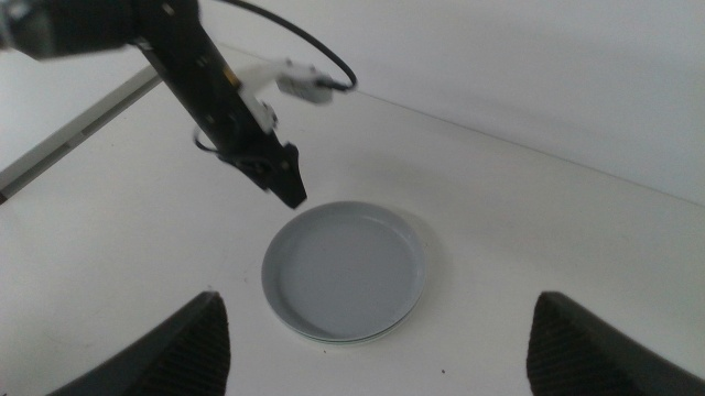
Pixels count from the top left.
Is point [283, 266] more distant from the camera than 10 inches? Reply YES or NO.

YES.

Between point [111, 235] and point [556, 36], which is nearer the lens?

Point [556, 36].

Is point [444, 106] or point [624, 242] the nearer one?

Point [624, 242].

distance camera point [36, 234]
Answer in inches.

25.8 inches.

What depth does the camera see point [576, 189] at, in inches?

25.1 inches.

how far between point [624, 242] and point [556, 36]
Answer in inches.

9.8 inches.

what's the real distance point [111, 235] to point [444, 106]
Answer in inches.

19.1 inches.

